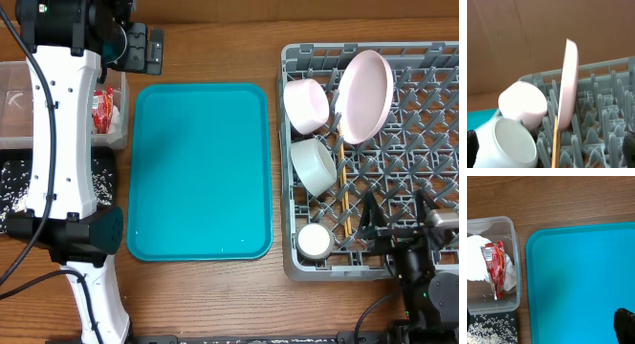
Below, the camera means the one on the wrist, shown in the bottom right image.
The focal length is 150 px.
### How long is the red-and-white wrapper near (496,267), in centimetres? Answer in JSON.
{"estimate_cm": 12.4}

### Before I do anything, I need to know how wide the red-and-white wrapper near (496,267) is. I need it in centimetres. Answer in JSON.
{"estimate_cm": 4.4}

